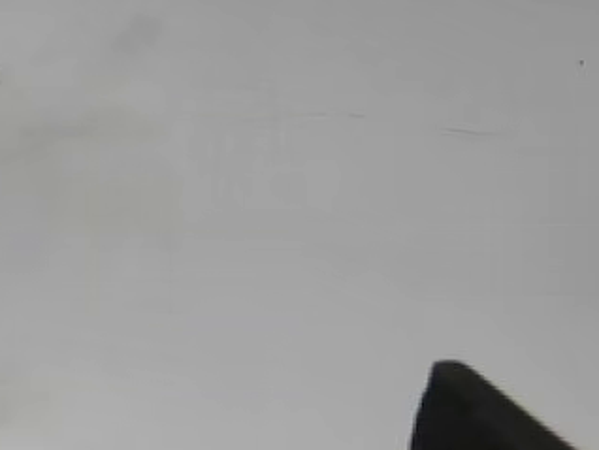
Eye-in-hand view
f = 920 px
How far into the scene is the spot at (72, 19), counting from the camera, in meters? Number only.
0.483
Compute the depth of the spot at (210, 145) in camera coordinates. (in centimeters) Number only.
43.6
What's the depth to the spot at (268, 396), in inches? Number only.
13.9
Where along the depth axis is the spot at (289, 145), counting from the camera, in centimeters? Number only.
44.4
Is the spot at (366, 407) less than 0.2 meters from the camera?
no
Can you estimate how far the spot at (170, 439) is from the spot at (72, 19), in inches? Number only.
9.9
